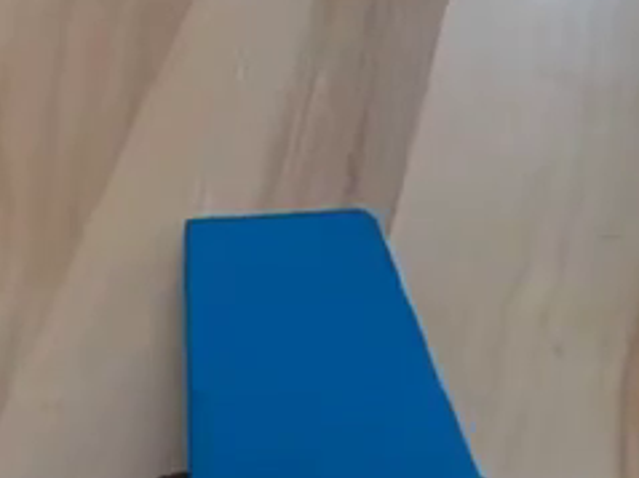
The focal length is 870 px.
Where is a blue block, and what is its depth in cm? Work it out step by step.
Pixel: (332, 476)
Endpoints: (187, 412), (446, 395)
Size in the image = √((446 − 187)² + (412 − 395)²) = 260 px
Real size ≈ 2.9 cm
Depth = focal length × real size ÷ size in the image = 870 × 2.9 ÷ 260 = 9.7 cm
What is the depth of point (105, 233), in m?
0.14
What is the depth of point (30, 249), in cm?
13.5
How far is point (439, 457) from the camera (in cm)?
9.2
